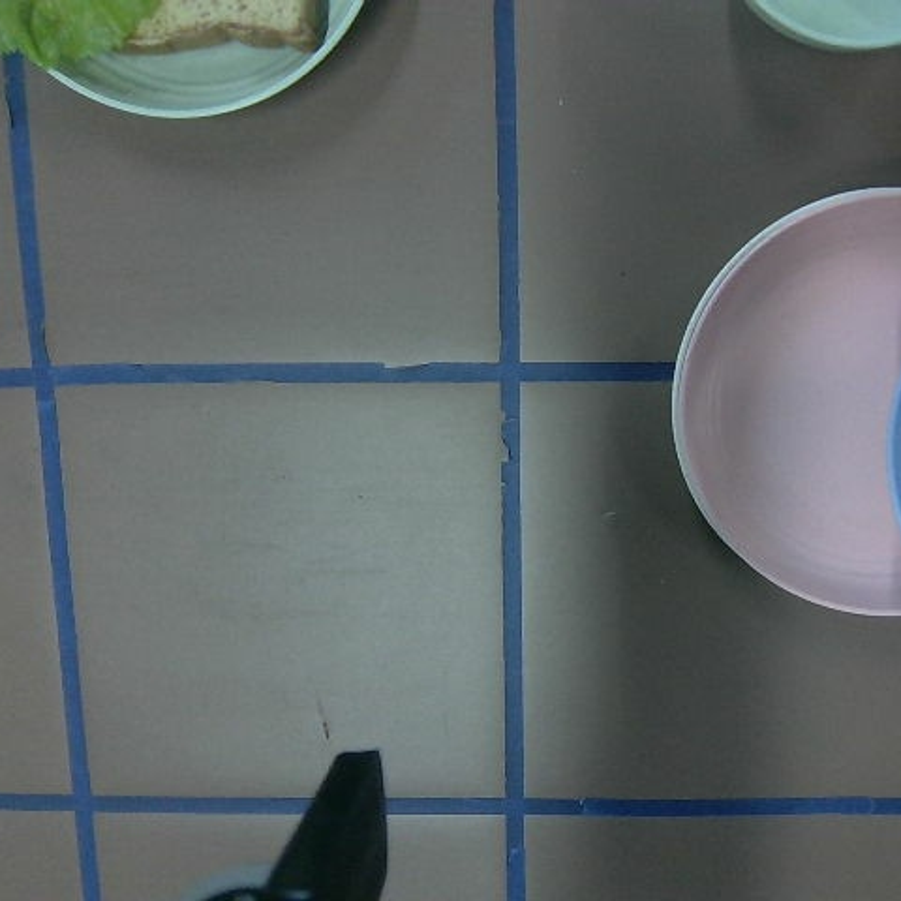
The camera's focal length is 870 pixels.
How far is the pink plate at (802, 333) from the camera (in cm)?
42.1
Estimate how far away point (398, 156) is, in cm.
43.2
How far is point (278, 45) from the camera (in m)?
0.41
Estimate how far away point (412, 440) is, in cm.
45.3
